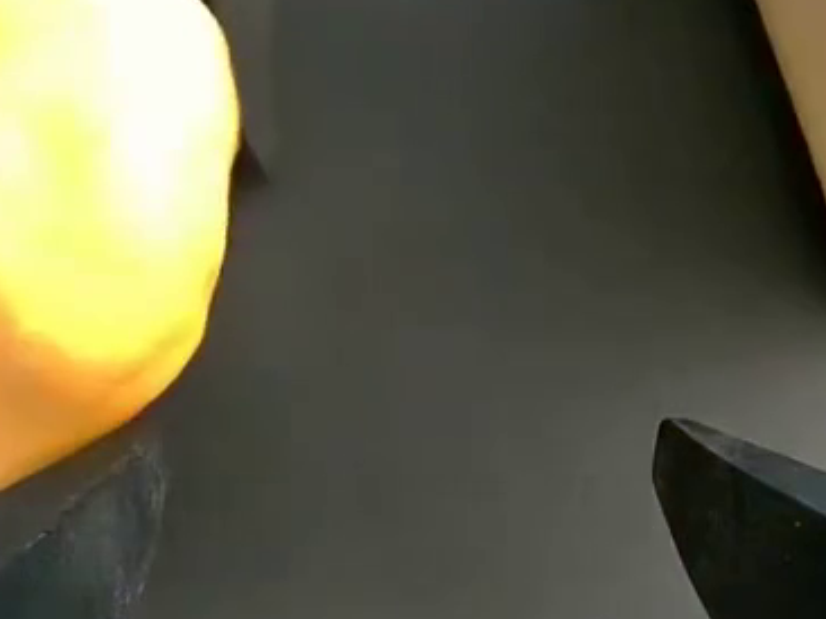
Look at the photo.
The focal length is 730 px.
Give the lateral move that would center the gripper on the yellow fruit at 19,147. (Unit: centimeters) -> Left by 5.2cm
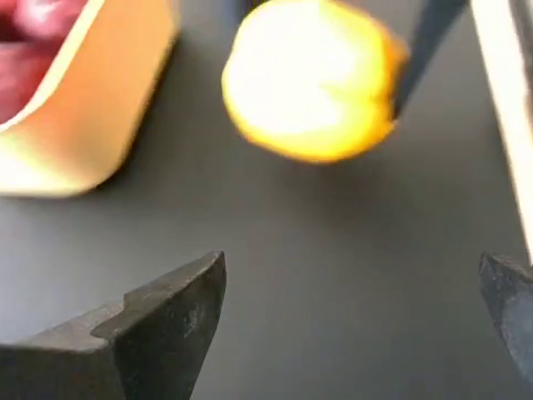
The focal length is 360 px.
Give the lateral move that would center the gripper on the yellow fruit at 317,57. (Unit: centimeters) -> Left by 1.2cm
